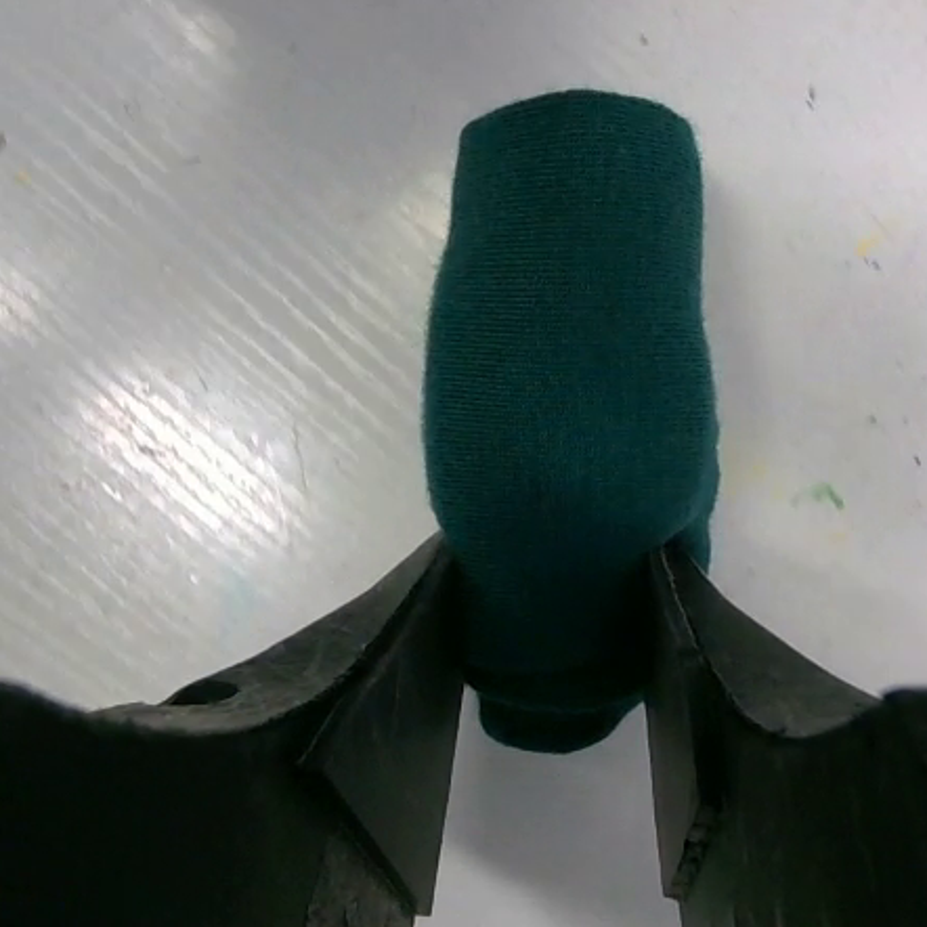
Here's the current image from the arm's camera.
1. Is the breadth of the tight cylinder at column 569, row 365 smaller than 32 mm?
no
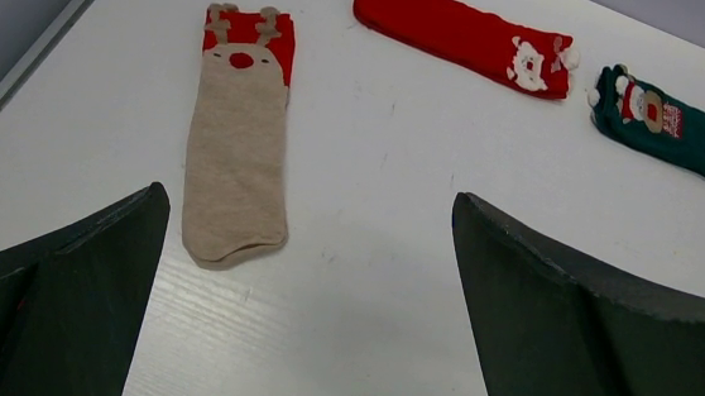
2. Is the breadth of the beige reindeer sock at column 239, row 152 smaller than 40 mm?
no
